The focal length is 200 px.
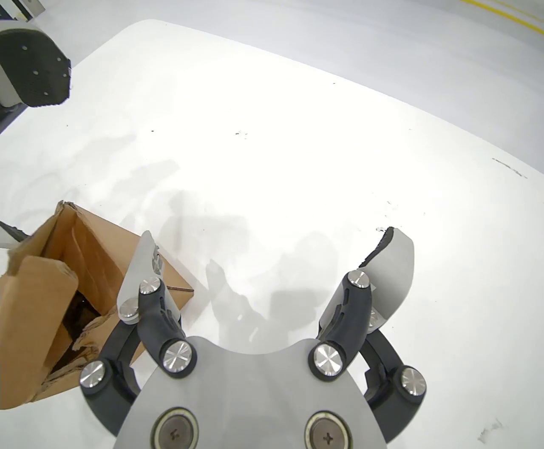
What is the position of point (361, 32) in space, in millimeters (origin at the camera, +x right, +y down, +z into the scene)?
(690, -1225, 1202)

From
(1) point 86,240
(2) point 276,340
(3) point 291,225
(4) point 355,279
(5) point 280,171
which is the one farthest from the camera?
(5) point 280,171

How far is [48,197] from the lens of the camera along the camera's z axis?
0.802 ft

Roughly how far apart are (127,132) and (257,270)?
242 mm

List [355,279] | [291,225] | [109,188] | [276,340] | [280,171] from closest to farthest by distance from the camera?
[355,279] → [276,340] → [291,225] → [280,171] → [109,188]

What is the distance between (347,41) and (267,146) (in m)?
1.548

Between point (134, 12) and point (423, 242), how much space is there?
2777 mm

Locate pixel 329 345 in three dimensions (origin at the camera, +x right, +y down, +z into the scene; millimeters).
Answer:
(21, 36, 58)

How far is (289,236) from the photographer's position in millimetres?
180

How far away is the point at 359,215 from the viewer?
176mm

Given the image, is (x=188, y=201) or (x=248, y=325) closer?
(x=248, y=325)

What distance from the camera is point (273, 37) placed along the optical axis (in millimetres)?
1297

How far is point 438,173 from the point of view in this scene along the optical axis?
0.176 meters

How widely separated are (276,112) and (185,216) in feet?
0.507

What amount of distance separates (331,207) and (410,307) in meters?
0.099

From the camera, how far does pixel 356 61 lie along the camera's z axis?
112.0 centimetres

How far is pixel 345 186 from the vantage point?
0.187m

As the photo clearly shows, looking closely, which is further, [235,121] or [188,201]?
[235,121]

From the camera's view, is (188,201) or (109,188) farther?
(109,188)

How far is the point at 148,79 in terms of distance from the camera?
11.40 inches

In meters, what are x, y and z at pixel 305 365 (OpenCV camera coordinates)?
(0.014, 0.042, 0.057)

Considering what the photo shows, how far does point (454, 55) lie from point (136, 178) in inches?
71.53

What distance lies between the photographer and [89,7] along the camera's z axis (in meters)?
1.976
